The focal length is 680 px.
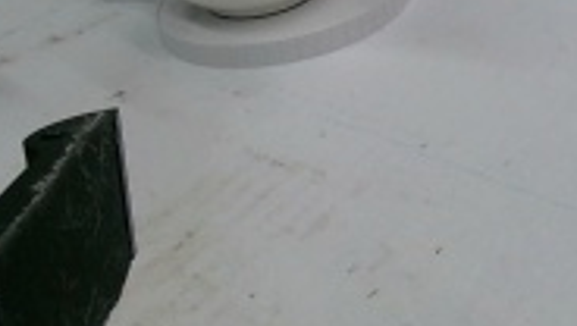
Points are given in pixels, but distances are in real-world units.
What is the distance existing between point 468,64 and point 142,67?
0.20m

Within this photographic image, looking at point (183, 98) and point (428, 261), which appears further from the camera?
point (183, 98)

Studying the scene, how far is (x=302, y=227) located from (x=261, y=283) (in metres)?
0.03

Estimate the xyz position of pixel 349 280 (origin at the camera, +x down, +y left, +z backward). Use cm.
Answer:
(4.3, -2.2, -24.6)

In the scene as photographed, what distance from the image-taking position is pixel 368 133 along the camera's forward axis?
0.32m

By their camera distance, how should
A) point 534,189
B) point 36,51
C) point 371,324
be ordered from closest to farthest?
point 371,324
point 534,189
point 36,51

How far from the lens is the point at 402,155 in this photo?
0.988 ft

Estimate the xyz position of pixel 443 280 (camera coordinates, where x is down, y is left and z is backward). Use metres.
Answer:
(0.042, -0.055, -0.237)

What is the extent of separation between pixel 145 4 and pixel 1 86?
0.12 metres

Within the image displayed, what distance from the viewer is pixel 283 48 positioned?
15.33 inches

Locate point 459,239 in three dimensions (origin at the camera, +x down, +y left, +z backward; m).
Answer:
(0.029, -0.064, -0.252)

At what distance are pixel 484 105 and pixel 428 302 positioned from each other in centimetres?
12.5

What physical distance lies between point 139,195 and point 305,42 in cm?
13.5

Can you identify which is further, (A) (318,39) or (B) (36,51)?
(B) (36,51)

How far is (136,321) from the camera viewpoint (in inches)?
9.90

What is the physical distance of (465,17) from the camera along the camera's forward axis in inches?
15.65

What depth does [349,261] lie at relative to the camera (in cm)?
25.4

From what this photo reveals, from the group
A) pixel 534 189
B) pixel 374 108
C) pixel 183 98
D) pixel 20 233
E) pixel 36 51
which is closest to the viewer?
pixel 20 233

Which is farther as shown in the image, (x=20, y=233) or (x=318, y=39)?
(x=318, y=39)

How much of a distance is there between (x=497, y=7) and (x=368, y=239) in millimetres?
206

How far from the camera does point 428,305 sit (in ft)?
0.75

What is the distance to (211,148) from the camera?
0.34 m

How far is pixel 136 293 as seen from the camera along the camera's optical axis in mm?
264
